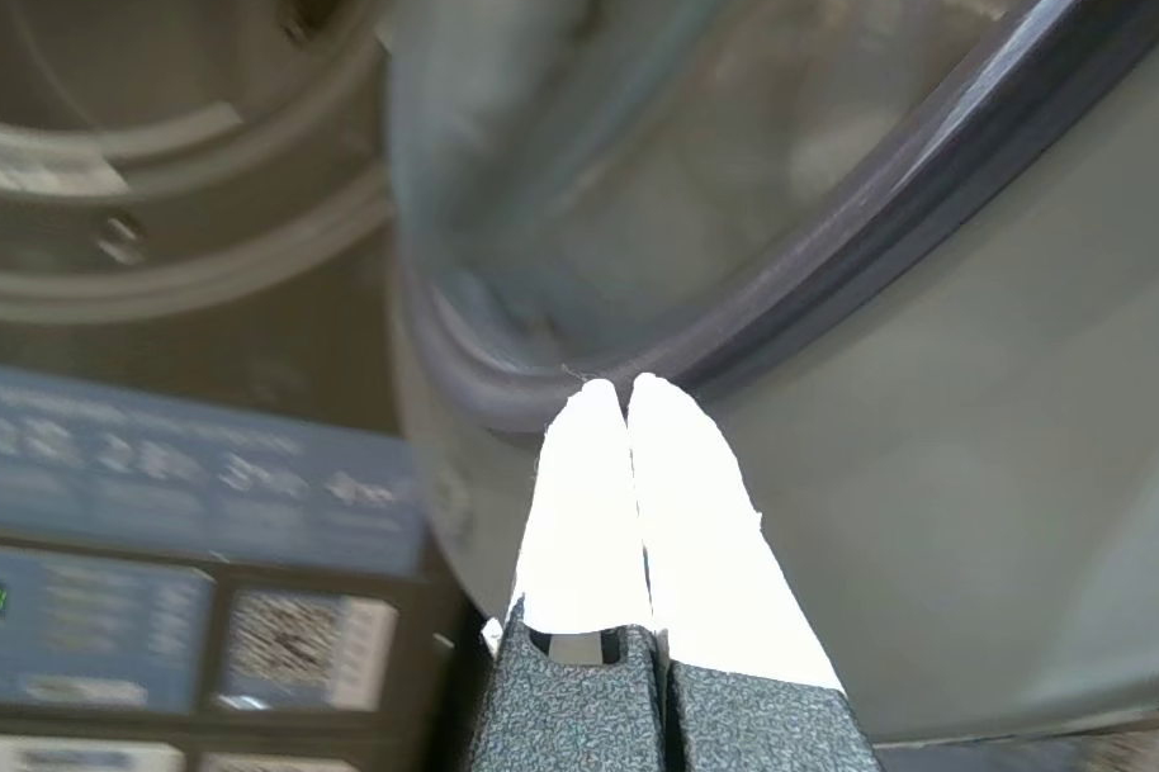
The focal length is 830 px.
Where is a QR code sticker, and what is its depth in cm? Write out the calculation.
Position in the image: (285, 629)
Endpoints: (235, 635), (336, 646)
Size in pixels = sqrt((336 - 235)^2 + (646 - 635)^2) = 102 px
Physical size ≈ 6.5 cm
Depth = focal length * physical size / size in pixels = 830 * 6.5 / 102 = 52.9 cm
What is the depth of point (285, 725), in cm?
57.2
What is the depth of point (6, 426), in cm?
46.0
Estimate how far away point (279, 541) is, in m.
0.52
